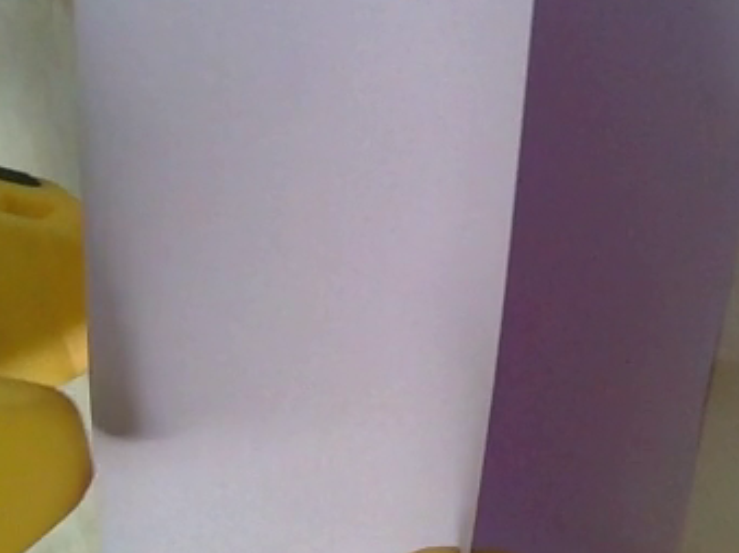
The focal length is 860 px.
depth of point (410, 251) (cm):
10
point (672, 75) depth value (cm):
8
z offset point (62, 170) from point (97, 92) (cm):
9
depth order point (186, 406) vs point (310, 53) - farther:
point (186, 406)
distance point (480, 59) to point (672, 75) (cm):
2
